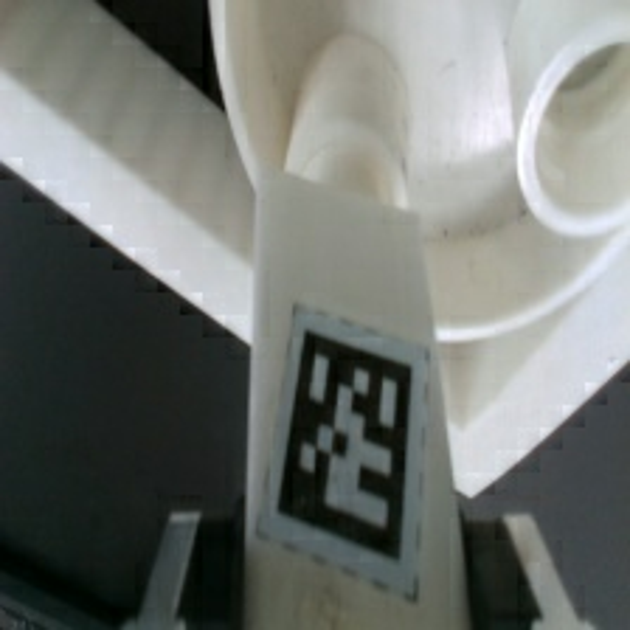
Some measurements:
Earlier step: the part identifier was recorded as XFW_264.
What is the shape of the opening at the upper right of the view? The opening is round, with a raised circular rim.
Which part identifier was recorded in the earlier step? XFW_264
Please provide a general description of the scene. A long white piece bearing a black-and-white square-patterned marker extends upward from the bottom of the view, between what appear to be gripper fingers. Its far end meets a cylindrical feature on a larger white part with curved edges and a round opening. The surroundings beneath the white parts are dark.
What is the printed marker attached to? The printed marker is on the face of the long white piece in the centre foreground.
Which of pixel (251, 206) and pixel (215, 352) is at the greater distance from the camera? pixel (215, 352)
Pixel (572, 457) or pixel (569, 248): which one is farther away from the camera? pixel (572, 457)
Is the point at (451, 268) further back in the scene than pixel (184, 420)? (Y/N) N
